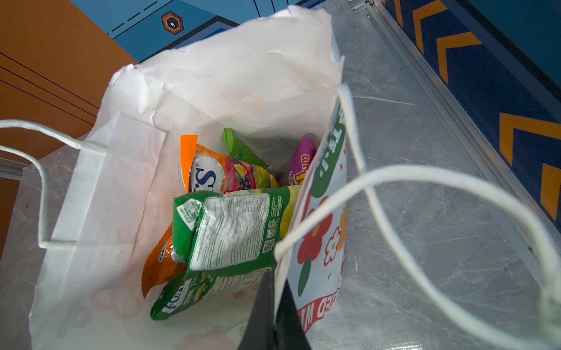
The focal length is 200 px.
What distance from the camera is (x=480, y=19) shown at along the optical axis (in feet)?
0.920

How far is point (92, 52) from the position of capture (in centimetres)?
45.5

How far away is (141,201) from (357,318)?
1.015 feet

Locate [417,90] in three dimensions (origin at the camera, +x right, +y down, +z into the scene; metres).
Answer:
(0.264, -0.136, 0.359)

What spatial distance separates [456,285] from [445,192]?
115 millimetres

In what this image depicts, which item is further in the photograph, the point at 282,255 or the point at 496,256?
the point at 496,256

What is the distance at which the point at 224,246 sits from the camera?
14.1 cm

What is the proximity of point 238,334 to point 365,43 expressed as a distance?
1.638 ft

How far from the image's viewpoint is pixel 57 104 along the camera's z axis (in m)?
0.536

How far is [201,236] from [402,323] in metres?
0.295

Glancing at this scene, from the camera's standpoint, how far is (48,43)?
41.9cm

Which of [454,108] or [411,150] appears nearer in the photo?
[411,150]

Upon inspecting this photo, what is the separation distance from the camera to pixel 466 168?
291mm

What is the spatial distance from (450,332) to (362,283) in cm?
10.6

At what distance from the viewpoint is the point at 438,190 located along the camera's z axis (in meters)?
0.291

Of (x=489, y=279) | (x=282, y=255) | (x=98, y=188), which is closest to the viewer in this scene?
(x=282, y=255)

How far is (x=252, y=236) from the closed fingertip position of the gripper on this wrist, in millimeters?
56

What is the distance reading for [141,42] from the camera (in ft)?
1.518

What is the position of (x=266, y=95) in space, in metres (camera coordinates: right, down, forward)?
(-0.007, -0.063, 0.181)

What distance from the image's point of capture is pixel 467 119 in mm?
351

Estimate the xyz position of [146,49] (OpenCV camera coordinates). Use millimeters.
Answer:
(-311, -275, 478)

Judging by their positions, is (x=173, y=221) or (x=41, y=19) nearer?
(x=173, y=221)

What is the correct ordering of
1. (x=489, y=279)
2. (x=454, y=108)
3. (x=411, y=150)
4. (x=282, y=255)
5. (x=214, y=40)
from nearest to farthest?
(x=282, y=255)
(x=214, y=40)
(x=489, y=279)
(x=411, y=150)
(x=454, y=108)

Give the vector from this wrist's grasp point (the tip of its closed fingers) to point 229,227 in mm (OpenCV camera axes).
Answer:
(-30, -13, 43)

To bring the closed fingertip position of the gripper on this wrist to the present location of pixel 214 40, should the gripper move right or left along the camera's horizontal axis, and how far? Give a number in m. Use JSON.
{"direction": "left", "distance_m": 0.038}

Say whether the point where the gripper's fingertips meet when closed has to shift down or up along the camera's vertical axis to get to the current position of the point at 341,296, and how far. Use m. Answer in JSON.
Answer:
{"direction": "down", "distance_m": 0.125}

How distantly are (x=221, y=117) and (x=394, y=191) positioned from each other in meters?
0.278
